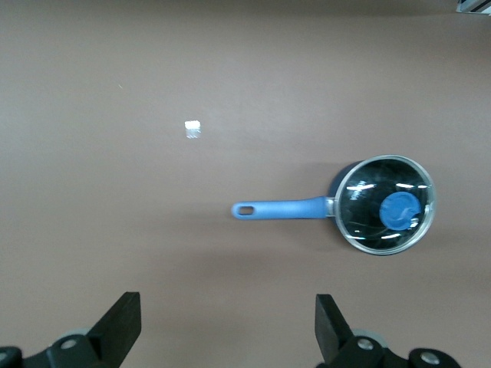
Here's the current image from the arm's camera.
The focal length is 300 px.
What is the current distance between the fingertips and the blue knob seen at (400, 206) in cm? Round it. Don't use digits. thirty-eight centimetres
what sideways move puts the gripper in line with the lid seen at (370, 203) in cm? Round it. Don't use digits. twenty-two centimetres to the right
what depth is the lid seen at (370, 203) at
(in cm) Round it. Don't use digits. fifty-one centimetres
